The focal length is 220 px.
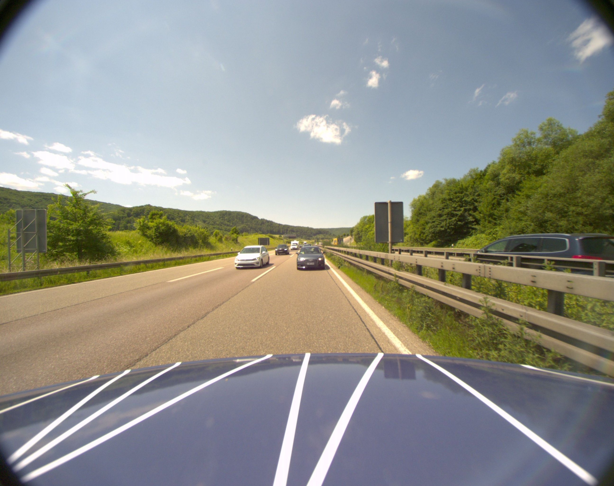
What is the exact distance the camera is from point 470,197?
110ft

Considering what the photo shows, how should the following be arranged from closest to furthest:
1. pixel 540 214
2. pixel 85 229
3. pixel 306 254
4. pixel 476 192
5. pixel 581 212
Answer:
pixel 306 254, pixel 85 229, pixel 581 212, pixel 540 214, pixel 476 192

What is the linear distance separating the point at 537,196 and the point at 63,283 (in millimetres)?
35277

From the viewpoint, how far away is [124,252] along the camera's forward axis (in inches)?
811

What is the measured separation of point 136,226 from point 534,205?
4251 centimetres

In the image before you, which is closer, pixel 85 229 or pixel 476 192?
pixel 85 229

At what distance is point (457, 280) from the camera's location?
358 centimetres

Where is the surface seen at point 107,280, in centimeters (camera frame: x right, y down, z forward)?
(-1101, 191, 1182)

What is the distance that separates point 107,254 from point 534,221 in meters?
41.3

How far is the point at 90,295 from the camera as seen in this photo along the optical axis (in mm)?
7993

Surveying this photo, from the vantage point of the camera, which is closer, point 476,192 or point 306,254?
point 306,254

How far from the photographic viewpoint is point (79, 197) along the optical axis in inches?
632

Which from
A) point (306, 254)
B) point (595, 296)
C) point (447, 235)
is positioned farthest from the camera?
point (447, 235)

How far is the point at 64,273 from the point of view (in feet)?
34.1

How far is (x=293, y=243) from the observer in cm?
6627

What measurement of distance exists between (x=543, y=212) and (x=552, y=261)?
71.6ft

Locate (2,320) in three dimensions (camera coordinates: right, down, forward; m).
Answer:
(-7.60, 1.87, 5.37)

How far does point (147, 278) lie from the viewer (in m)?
12.1

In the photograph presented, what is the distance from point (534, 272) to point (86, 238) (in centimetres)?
2463

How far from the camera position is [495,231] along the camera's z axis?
2902cm

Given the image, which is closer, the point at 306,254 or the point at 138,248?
the point at 306,254

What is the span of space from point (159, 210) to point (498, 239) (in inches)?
2075

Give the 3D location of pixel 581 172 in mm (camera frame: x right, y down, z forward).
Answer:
(25874, -6932, 20439)
